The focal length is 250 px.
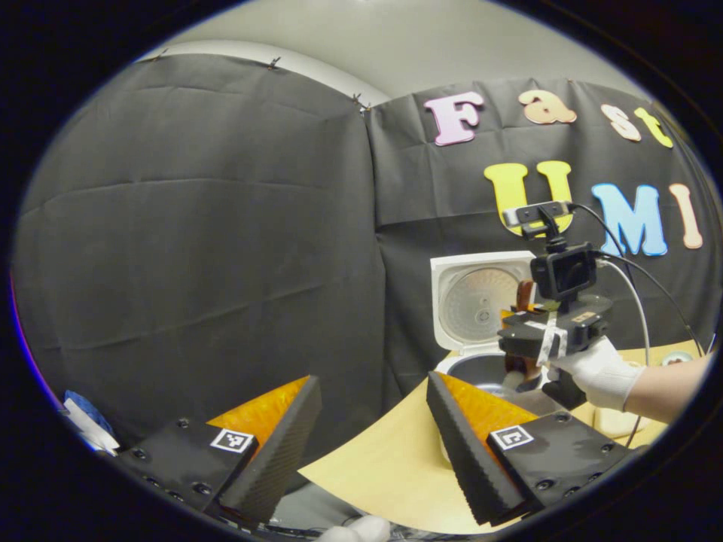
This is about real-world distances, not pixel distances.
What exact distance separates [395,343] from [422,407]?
2.031ft

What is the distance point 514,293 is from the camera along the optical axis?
0.495m

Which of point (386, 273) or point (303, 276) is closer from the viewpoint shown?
point (303, 276)

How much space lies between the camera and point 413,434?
423mm

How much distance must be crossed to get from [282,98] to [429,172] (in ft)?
2.550

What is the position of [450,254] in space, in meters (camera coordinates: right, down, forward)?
(0.372, -0.077, 0.953)

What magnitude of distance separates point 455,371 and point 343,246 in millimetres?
674

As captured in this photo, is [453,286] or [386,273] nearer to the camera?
[453,286]

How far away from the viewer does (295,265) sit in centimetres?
80.7

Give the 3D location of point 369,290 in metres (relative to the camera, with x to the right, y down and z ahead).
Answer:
(0.035, 0.097, 1.056)

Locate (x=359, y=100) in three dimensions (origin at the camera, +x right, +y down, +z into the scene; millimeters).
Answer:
(-26, -1248, 1177)

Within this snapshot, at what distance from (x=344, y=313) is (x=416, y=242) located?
1.536ft

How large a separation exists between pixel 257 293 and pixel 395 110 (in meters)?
1.266

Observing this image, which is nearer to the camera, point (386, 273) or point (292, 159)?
point (292, 159)

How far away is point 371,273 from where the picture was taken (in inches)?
42.29

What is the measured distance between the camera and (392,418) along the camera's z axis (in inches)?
19.85

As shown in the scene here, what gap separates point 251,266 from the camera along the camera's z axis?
69.0 cm

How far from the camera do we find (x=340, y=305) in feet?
3.081

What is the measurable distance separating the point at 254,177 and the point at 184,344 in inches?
24.81

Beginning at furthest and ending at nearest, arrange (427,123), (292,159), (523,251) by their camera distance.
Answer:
(427,123) > (292,159) > (523,251)

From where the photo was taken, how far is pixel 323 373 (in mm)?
847

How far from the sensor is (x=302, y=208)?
0.837m

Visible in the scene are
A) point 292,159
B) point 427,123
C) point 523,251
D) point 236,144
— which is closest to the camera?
point 523,251
